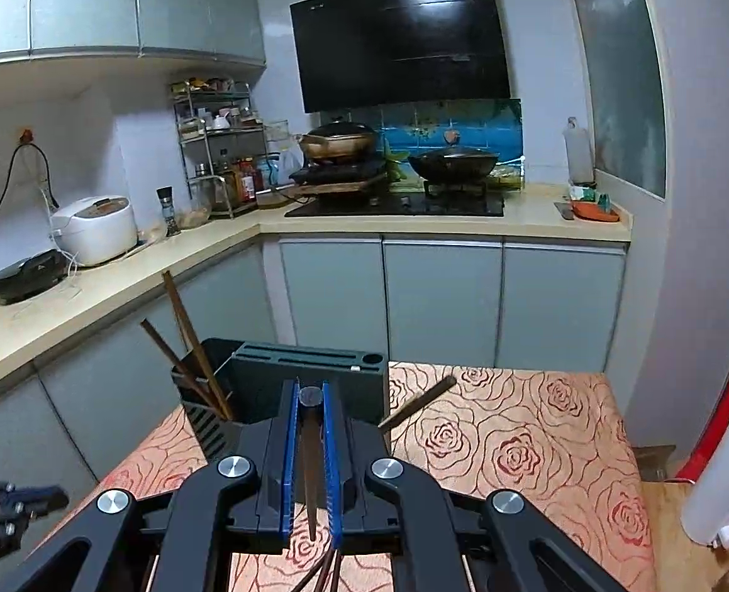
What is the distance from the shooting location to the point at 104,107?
1.03 meters

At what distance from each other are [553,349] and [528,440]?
2.573 ft

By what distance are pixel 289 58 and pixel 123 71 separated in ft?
2.58

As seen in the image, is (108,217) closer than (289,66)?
Yes

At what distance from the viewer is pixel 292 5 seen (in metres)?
1.30

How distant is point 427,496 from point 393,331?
122.4 centimetres

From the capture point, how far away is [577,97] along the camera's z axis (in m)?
1.23

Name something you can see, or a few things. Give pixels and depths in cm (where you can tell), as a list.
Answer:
- counter (19, 320): 65.7 cm
- dark utensil holder (314, 371): 34.7 cm
- dark chopstick (311, 465)
- rice cooker (97, 229): 96.7 cm

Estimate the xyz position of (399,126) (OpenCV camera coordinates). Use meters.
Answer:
(0.163, -0.714, 1.530)

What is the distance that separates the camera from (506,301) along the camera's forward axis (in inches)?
43.78

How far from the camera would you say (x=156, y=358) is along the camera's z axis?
89.9cm

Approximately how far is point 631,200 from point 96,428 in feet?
4.95

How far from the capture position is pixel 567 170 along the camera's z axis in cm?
137.5

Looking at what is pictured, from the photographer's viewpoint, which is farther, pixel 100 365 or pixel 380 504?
pixel 100 365

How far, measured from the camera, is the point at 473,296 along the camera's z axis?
1141 millimetres

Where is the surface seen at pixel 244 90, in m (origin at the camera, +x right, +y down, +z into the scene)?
(-0.525, -0.963, 1.554)

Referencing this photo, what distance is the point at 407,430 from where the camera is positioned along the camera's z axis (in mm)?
484
